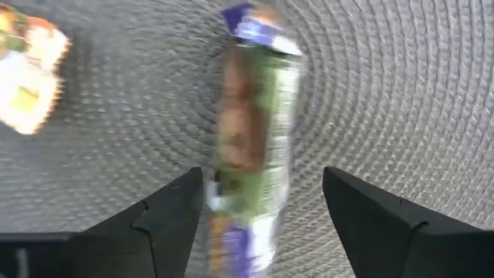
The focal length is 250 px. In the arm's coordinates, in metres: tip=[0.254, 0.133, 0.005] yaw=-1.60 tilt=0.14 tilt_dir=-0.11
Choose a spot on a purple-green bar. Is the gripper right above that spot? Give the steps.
Purple-green bar: at (255, 139)
Where the gripper would land: (270, 181)
Offset right in the picture ≈ -0.007 m
Offset up in the picture ≈ 0.019 m
Picture right, in the arm's axes = (cos(yaw), sin(yaw)) = (cos(-1.60), sin(-1.60)) = (-0.029, -1.000)
Picture up, in the arm's axes = (-sin(yaw), cos(yaw)) = (1.000, -0.029)
Move = offset right × picture right + offset up × picture up = -0.007 × (-0.029, -1.000) + 0.019 × (1.000, -0.029) = (0.019, 0.006) m
Target = tip + move = (0.254, 0.133) + (0.019, 0.006) = (0.273, 0.139) m
Distance to move = √(0.019² + 0.006²) = 0.01992 m
Lined up (within 0.02 m)? 0.01992 < 0.02, so yes
